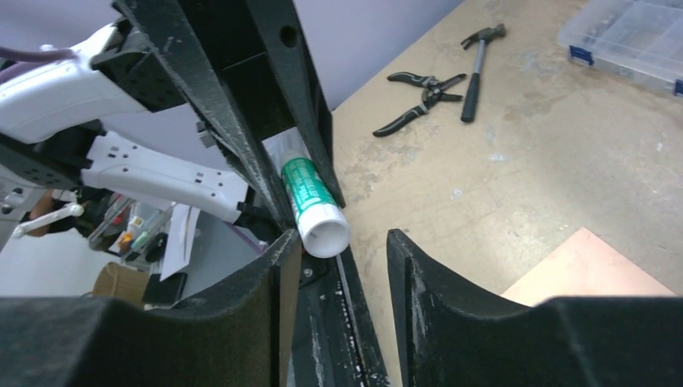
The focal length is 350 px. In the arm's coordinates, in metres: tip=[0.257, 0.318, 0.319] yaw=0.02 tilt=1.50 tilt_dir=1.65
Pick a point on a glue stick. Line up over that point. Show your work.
Glue stick: at (320, 221)
Spot straight below the gripper: (343, 260)
Gap right in the image: about 0.006 m (measured in the arm's xy plane; from this camera angle, the point appears left of the landing spot)
Gap up in the image: about 0.005 m
Image right, in the arm's axes = (cos(yaw), sin(yaw)) = (cos(0.02), sin(0.02)) = (1.000, 0.020)
Image up, in the arm's axes = (-sin(yaw), cos(yaw)) = (-0.020, 1.000)
Move = gap right * image right + gap up * image up = 0.006 * (1.000, 0.020) + 0.005 * (-0.020, 1.000) = (0.006, 0.005) m
Target = tip + move = (0.257, 0.318) + (0.006, 0.005) = (0.263, 0.323) m
Length of the move = sqrt(0.006^2 + 0.005^2) = 0.008 m
Lined up already (within 0.02 m)? 0.008 < 0.02, so yes
